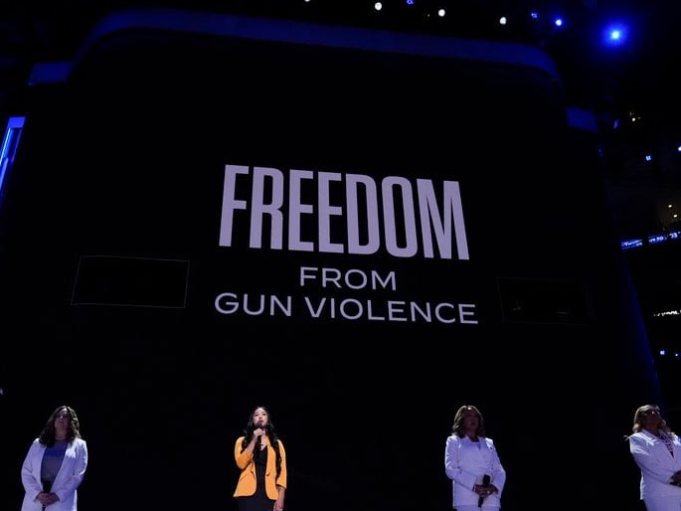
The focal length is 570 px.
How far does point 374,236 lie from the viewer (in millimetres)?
5862

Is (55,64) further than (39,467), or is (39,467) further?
(55,64)

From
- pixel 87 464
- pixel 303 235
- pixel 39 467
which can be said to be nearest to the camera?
pixel 39 467

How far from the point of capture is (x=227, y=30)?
677 cm

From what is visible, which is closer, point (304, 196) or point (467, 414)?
point (467, 414)

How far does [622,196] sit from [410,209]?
8982 mm

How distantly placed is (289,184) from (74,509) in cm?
346

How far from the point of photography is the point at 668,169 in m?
12.1

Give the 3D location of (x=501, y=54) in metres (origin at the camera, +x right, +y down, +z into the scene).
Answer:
(2.04, -2.55, 7.27)

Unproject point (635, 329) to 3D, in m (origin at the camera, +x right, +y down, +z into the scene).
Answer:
(3.11, 0.78, 6.02)

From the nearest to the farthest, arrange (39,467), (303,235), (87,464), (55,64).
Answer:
(39,467) < (87,464) < (303,235) < (55,64)

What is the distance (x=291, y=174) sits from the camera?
6.05 meters

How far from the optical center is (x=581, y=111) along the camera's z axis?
763 centimetres

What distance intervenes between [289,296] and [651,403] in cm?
371

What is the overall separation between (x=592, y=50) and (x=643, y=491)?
547 cm

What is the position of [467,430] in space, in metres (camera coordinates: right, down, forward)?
(0.98, 1.35, 4.42)

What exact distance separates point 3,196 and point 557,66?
22.6 feet

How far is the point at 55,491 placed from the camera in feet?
13.0

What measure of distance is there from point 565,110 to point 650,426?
437cm

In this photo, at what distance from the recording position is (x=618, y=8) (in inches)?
272

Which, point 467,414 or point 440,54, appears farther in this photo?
point 440,54

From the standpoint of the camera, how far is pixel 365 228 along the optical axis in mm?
5909

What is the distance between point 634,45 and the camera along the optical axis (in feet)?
24.4
